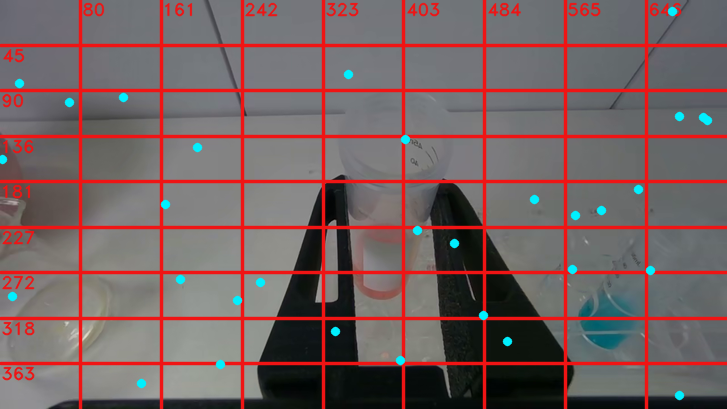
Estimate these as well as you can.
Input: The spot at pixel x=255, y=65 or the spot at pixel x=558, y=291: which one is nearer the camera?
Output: the spot at pixel x=558, y=291
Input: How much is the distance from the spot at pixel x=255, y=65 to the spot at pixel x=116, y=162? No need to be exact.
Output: around 0.17m
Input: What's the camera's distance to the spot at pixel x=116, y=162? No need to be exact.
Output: around 0.36m
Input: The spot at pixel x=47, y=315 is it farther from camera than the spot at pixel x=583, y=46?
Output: no
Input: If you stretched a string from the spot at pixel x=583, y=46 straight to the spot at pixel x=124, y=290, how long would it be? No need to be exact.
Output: around 0.46m
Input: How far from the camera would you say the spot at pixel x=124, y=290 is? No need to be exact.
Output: around 0.29m
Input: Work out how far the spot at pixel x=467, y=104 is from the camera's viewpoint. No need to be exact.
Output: around 0.40m
